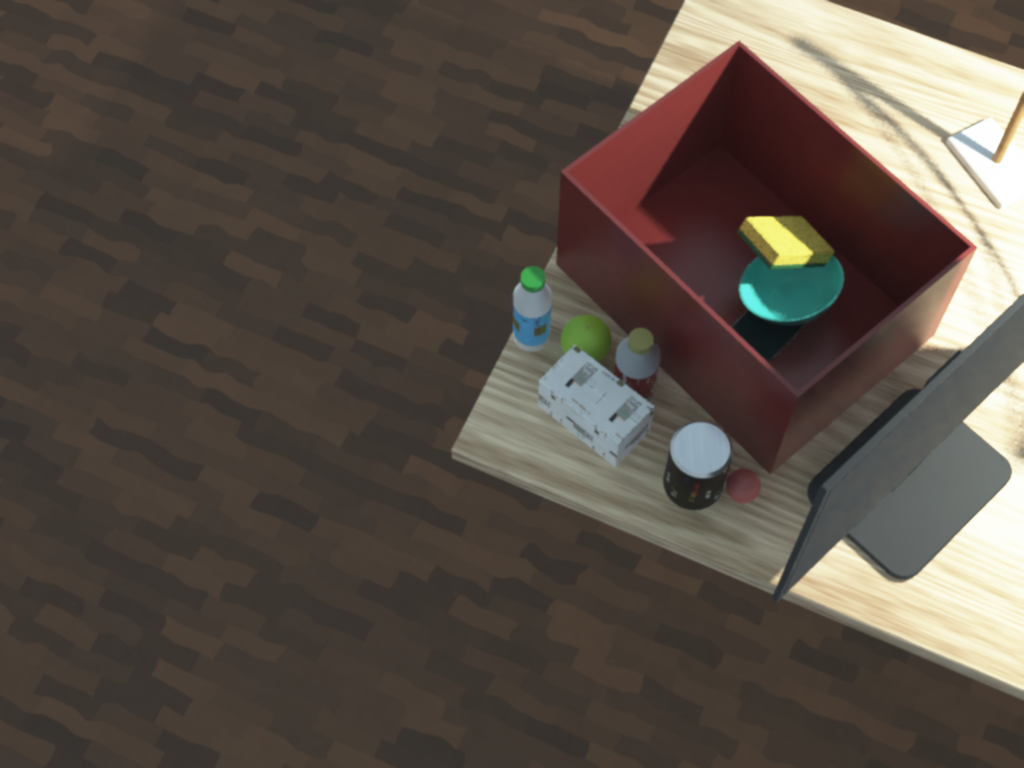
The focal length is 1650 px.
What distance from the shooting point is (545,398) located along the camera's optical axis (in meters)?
2.047

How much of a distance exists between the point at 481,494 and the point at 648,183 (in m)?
0.952

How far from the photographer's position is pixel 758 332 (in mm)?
2119

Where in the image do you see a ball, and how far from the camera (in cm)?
(743, 485), 199.2 cm

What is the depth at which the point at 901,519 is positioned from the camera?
2.006m

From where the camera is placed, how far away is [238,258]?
319.6cm

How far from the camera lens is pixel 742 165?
2242 millimetres

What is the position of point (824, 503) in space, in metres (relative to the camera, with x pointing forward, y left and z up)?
(1.619, -0.307, -0.118)

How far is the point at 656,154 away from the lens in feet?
6.988

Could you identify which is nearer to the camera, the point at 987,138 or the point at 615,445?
the point at 615,445

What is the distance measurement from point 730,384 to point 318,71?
1.698 meters

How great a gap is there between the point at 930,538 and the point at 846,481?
1.391ft

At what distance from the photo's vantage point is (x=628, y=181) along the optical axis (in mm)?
2130

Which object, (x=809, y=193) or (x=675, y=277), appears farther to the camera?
(x=809, y=193)

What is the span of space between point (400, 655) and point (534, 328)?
3.198 ft

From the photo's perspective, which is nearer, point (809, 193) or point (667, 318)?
point (667, 318)

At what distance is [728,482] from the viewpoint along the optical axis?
200.5 centimetres

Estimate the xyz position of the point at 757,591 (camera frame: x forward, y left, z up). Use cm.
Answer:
(289.6, -43.2, -36.5)

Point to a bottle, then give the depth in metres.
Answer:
(638,362), 1.992 metres
